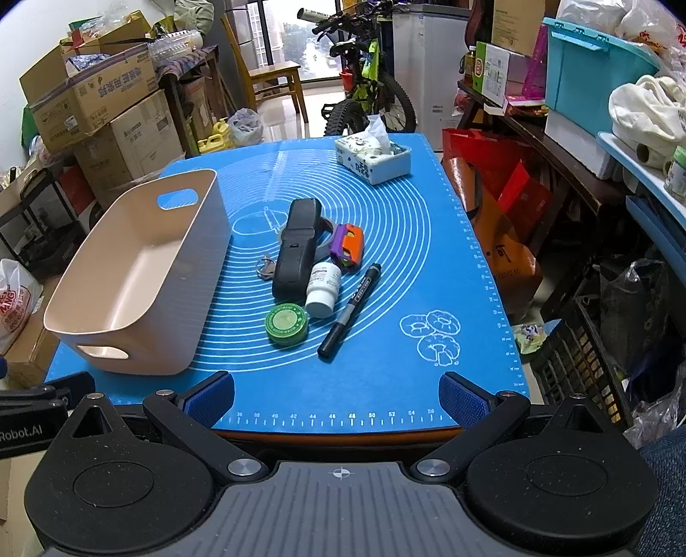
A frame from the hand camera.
distance from the empty beige bin at (x=142, y=274) to the white bottle at (x=324, y=289) (inches) ... 13.2
the black case at (x=296, y=253) distance from viewpoint (inches) ... 16.0
more distant: the tissue box at (x=372, y=157) or the black marker at (x=350, y=311) ... tissue box
the empty beige bin at (x=142, y=274) distance from lens (inches) ... 18.4
the purple-orange toy at (x=347, y=244) distance from lens (inches) ... 16.7
excess range of the spot at (x=284, y=121) relative to the green tin at (x=286, y=322) (inches) ... 68.6
camera-to-blue mat at (x=407, y=240) distance (inches) ... 18.0
the spot at (x=376, y=130) camera distance (inches) ... 20.1
